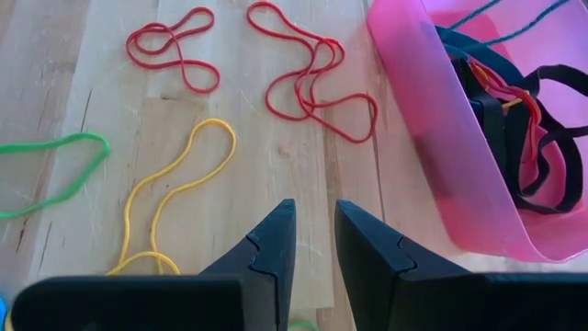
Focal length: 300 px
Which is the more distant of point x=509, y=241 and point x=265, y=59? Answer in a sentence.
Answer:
Comparing point x=509, y=241 with point x=265, y=59, the object at greater depth is point x=265, y=59.
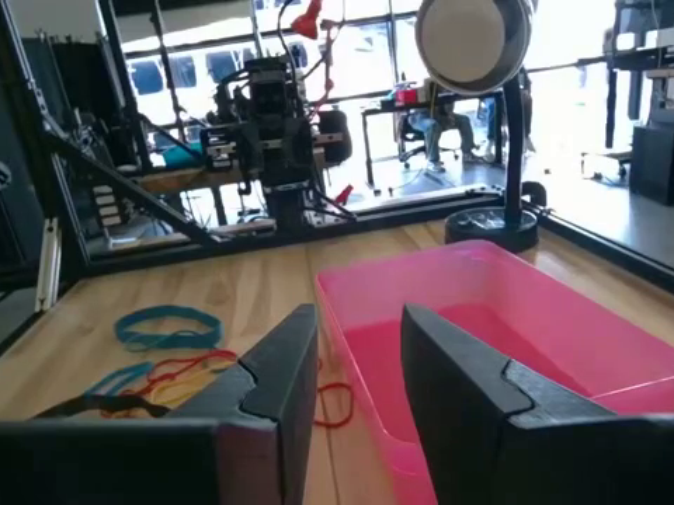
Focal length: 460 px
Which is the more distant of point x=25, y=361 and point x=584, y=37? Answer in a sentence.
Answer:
Comparing point x=25, y=361 with point x=584, y=37, the object at greater depth is point x=584, y=37.
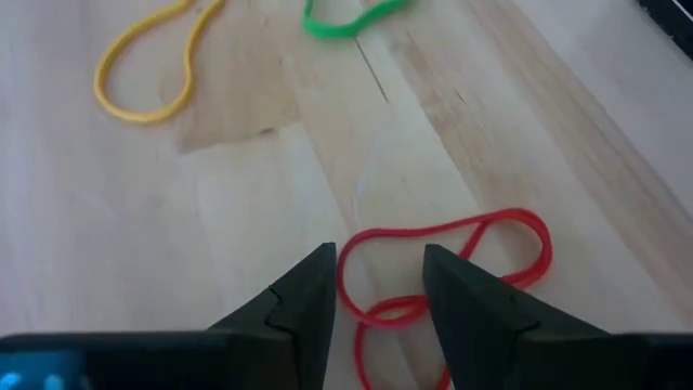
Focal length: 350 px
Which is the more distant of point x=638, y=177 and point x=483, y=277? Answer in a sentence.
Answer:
Comparing point x=638, y=177 with point x=483, y=277, the object at greater depth is point x=638, y=177.
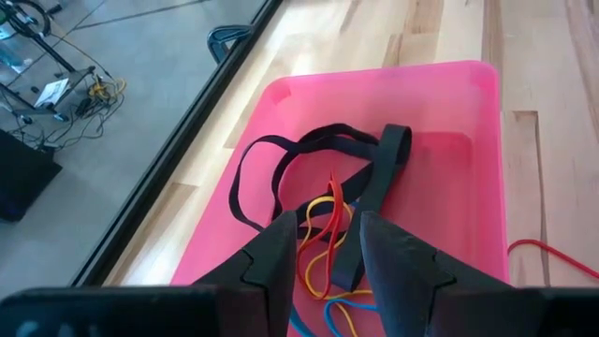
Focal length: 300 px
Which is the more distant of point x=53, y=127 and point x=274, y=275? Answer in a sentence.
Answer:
Comparing point x=53, y=127 with point x=274, y=275, the object at greater depth is point x=53, y=127.
